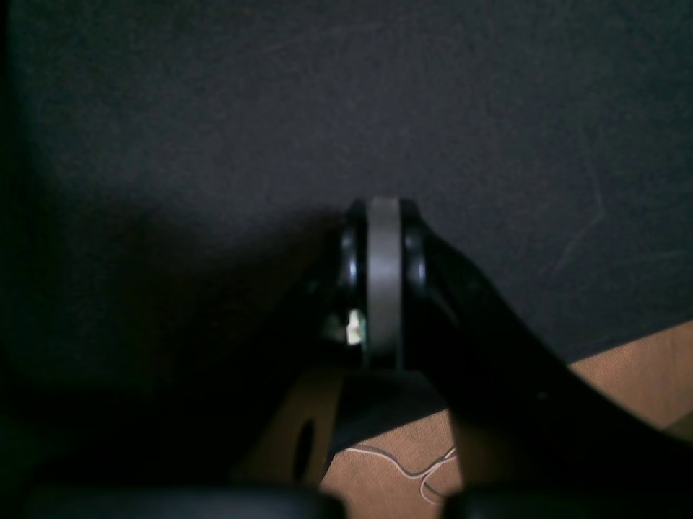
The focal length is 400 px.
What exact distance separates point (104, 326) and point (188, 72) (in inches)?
3.69

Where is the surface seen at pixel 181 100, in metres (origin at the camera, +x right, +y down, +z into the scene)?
(-0.053, -0.051, 0.134)

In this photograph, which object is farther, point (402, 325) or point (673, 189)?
point (673, 189)

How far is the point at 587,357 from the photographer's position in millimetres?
171

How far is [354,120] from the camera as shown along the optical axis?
138 mm

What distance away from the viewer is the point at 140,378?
159mm

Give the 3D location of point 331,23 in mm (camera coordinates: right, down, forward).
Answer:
(-4, -77, 130)

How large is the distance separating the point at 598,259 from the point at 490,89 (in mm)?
85

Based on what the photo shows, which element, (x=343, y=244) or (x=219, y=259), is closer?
(x=343, y=244)

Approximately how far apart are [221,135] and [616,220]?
0.16 meters

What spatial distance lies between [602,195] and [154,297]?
0.18m

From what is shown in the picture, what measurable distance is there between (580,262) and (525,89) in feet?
0.24

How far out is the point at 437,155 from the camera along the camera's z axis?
0.469ft

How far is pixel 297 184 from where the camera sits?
0.469 feet

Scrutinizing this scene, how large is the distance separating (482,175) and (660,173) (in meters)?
0.08

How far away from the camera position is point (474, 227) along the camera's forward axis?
15.1 cm

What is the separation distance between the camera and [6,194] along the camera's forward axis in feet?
0.46

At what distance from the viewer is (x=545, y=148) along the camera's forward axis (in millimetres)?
144

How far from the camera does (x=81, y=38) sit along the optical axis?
0.423 feet

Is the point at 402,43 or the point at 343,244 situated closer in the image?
the point at 343,244

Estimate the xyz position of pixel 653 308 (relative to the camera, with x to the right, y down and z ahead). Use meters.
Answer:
(0.141, 0.023, 0.166)
